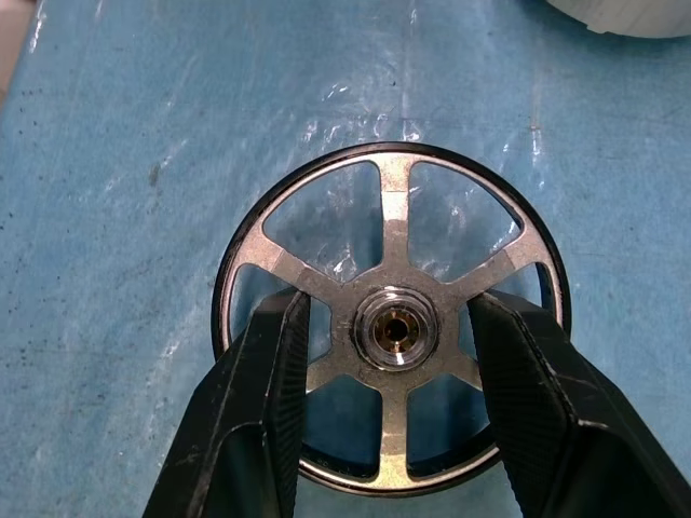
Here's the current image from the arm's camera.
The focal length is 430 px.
Prompt: How far does the camera sit from the spoked rotor located at [396, 221]? A rough figure will do.
Response: 95 millimetres.

Prompt: How far does the camera sit from the spot at [604, 16]? A rough figure will do.
Response: 136 millimetres.

Prompt: How far does the camera sit from the spot at [32, 362]? A rough figure will do.
Response: 111 millimetres.

Prompt: How far does the camera sit from the spot at [525, 453]? A rough figure will do.
Response: 71 millimetres.

Prompt: How far does the camera sit from the spot at [208, 307]? A rough figure will do.
Response: 116 millimetres.

Prompt: How far does the camera sit from the spot at [154, 364]? A rough figure will do.
Response: 112 millimetres.

Prompt: Now find how far the spot at [208, 307] is from the spoked rotor located at [396, 221]. A rough figure will do.
Response: 57 millimetres.

Prompt: distance the spot at [525, 453] and the spot at [604, 16]
A rough figure will do.
Response: 141 millimetres.

